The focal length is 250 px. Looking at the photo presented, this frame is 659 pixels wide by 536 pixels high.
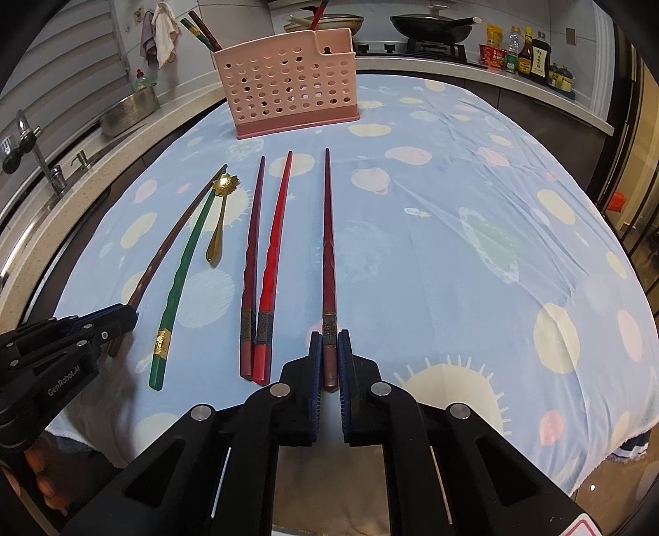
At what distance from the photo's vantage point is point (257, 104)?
28.4 cm

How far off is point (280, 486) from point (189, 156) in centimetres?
41.0

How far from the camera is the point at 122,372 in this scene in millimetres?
123

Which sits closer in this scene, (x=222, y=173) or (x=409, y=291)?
(x=409, y=291)

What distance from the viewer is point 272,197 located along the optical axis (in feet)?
0.693

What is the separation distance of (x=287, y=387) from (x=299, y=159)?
234mm

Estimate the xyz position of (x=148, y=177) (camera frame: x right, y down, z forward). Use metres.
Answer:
(-0.289, -0.158, 0.306)

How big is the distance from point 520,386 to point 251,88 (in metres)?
0.407

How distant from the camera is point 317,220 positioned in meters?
0.186

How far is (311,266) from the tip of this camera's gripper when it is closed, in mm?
54

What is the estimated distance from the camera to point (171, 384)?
11.9 cm

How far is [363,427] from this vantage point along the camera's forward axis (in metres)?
0.066

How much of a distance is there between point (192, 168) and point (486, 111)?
525 millimetres

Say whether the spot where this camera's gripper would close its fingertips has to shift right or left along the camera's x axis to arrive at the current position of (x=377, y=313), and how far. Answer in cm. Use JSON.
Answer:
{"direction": "right", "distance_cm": 2.4}

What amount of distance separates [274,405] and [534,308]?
0.154 metres

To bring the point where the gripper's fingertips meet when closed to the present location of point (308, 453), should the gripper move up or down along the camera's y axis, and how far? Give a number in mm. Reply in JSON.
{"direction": "down", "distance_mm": 42}

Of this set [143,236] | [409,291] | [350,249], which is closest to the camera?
[409,291]

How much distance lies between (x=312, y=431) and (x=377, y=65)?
83.1 centimetres

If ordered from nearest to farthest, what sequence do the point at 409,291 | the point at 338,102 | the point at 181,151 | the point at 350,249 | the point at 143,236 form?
1. the point at 409,291
2. the point at 350,249
3. the point at 143,236
4. the point at 338,102
5. the point at 181,151

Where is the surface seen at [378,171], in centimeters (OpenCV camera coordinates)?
(4.4, -9.7, 21.9)

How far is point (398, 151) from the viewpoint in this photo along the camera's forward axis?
0.241 m

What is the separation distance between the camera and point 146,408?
0.356ft

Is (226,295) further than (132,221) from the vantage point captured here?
No

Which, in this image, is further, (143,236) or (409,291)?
(143,236)

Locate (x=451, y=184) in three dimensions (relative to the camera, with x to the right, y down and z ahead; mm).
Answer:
(108, -83, 200)

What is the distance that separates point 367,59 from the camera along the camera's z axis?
1.767 ft

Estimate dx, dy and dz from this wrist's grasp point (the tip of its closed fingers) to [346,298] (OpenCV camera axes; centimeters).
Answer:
(0.8, -2.5, 1.4)
